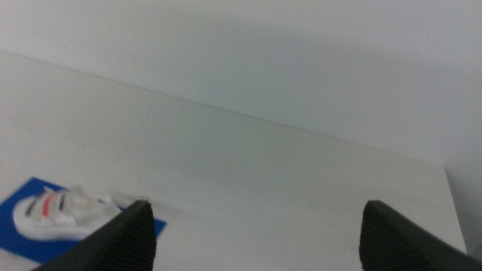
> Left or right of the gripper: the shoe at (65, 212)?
left
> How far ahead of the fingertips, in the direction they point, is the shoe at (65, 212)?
8.6 in
